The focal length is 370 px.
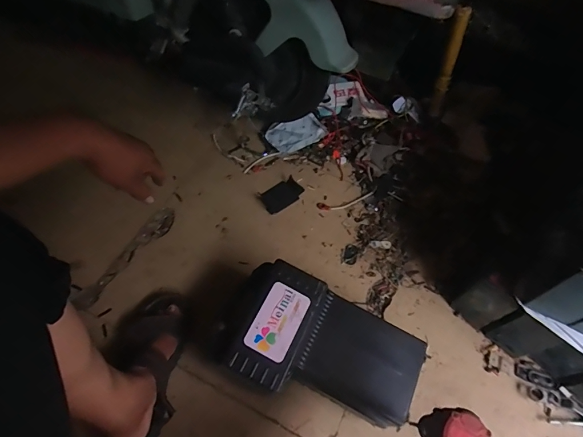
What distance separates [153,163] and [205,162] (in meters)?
0.48

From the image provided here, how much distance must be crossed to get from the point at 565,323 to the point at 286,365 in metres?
0.49

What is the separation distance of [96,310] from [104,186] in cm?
27.4

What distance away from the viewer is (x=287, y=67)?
0.85m

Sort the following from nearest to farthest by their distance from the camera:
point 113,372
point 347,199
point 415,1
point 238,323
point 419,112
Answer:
point 113,372, point 238,323, point 415,1, point 347,199, point 419,112

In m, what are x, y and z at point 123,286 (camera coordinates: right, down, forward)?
(-0.375, 0.152, 0.825)

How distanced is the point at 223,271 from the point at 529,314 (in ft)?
2.01

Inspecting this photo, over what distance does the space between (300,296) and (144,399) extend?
0.31 meters

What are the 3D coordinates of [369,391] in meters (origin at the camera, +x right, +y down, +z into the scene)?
(0.137, 0.303, 0.648)

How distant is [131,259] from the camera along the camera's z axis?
860 millimetres

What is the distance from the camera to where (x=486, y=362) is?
77.5 centimetres

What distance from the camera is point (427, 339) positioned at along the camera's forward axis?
0.80 metres

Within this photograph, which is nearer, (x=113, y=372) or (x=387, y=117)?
(x=113, y=372)

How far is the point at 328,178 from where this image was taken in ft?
3.30

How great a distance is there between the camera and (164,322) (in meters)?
0.74

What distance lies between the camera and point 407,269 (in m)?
0.88

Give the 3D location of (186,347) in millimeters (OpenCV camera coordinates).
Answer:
(-216, 266, 758)

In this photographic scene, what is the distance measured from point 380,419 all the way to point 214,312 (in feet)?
1.21

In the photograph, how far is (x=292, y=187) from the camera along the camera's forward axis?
0.98 m

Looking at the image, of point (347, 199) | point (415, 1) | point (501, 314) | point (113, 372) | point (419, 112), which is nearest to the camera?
point (113, 372)

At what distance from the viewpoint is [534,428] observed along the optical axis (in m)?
0.72

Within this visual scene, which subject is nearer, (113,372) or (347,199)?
(113,372)

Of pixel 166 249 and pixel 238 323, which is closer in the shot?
pixel 238 323
